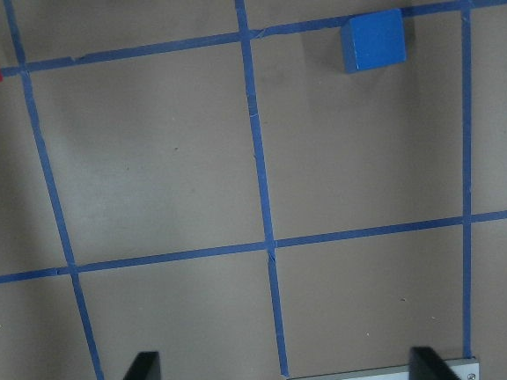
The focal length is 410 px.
I need to center on the blue block at 374,35. Shift left or right?
Answer:
Right
